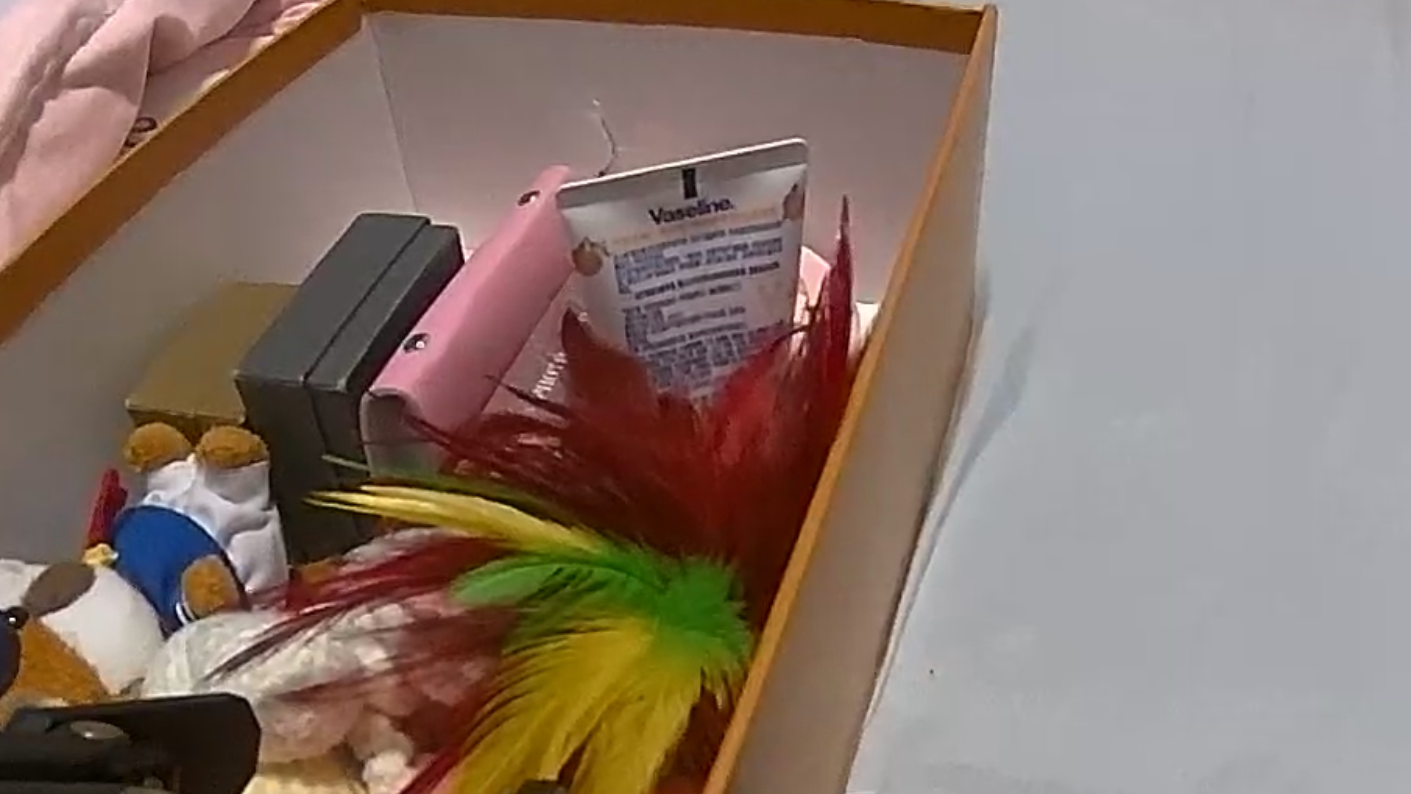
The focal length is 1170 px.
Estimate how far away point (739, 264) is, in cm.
26.2
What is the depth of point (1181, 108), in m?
0.499
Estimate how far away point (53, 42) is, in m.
0.322
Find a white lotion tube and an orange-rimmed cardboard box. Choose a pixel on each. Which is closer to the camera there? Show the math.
White lotion tube: pixel (686, 256), depth ≈ 25.8 cm
Orange-rimmed cardboard box: pixel (417, 94), depth ≈ 37.1 cm
Depths: 25.8 < 37.1
Answer: white lotion tube
